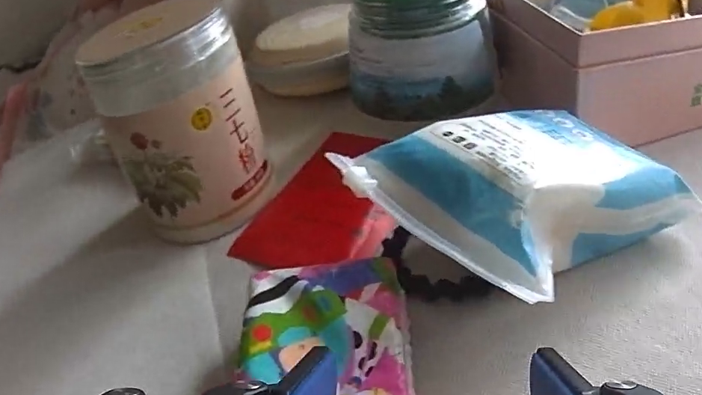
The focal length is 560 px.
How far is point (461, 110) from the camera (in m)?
0.282
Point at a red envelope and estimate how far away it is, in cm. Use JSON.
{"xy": [308, 209], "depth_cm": 26.1}
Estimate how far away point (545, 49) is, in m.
0.258
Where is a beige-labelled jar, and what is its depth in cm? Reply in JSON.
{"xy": [181, 120], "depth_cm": 21.7}
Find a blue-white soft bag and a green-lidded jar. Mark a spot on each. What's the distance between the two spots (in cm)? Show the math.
Blue-white soft bag: pixel (525, 194), depth ≈ 17.4 cm
Green-lidded jar: pixel (420, 45), depth ≈ 26.2 cm
Gap in the image plane ≈ 8.4 cm
Depth gap = 26.2 − 17.4 = 8.8 cm
Total distance = √(gap in the image plane² + depth gap²) = √(8.4² + 8.8²) = 12.2 cm
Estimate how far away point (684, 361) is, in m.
0.180
